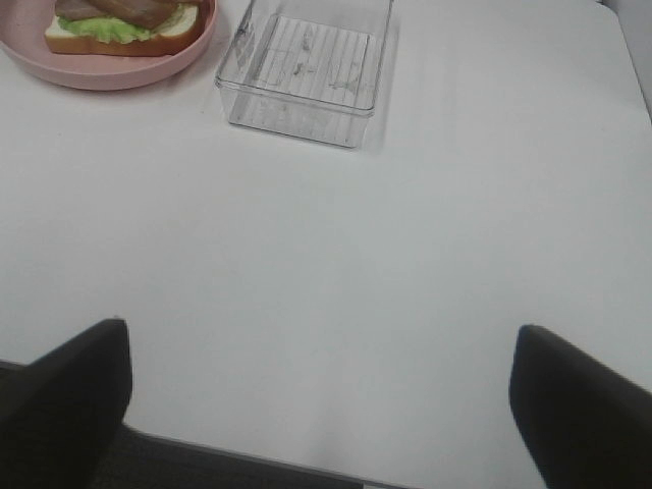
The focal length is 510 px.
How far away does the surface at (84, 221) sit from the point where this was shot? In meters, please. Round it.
0.38 meters
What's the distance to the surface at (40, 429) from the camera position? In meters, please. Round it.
0.08 meters
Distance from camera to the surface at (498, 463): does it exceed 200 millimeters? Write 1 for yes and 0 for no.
1
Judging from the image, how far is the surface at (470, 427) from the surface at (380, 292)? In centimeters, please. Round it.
10 centimeters
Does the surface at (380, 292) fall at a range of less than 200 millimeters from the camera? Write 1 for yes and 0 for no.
0
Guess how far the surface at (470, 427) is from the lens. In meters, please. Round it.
0.32 meters
